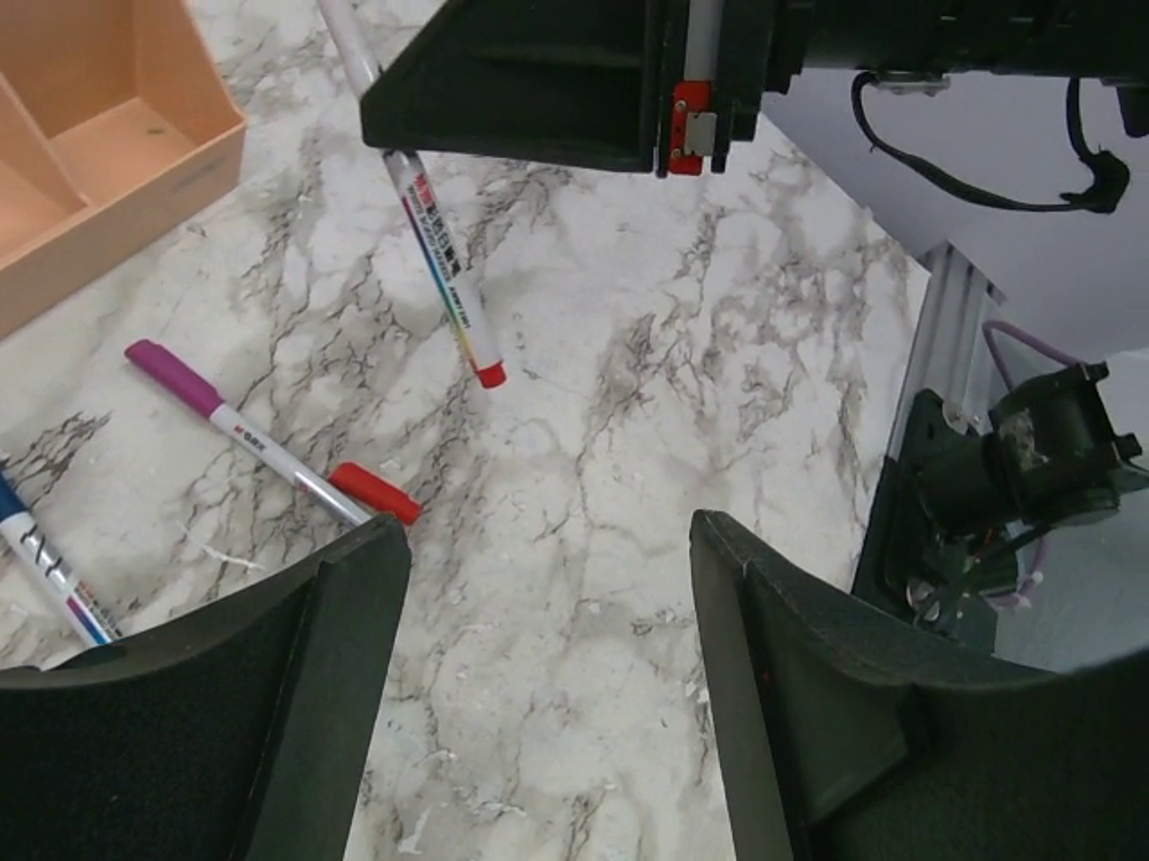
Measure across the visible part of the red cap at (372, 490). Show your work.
True size ≈ 4.1 cm
Edges: (336, 470), (417, 516)
Size in the image = √((417 − 336)² + (516 − 470)²) = 93 px
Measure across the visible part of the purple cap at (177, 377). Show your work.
True size ≈ 4.0 cm
Edges: (135, 345), (216, 407)
Size in the image = √((216 − 135)² + (407 − 345)²) = 102 px
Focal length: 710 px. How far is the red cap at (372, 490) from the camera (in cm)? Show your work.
Depth = focal length × true size / size in the image = 710 × 4.1 / 93 = 31.3 cm
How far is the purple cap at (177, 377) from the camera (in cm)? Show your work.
Depth = focal length × true size / size in the image = 710 × 4.0 / 102 = 27.8 cm
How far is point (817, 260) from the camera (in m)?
0.580
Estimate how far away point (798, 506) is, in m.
0.457
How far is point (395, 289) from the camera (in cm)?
37.1
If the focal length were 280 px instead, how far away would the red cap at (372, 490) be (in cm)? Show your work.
Depth = focal length × true size / size in the image = 280 × 4.1 / 93 = 12.3 cm
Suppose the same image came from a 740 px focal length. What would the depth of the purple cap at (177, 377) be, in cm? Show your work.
Depth = focal length × true size / size in the image = 740 × 4.0 / 102 = 29.0 cm
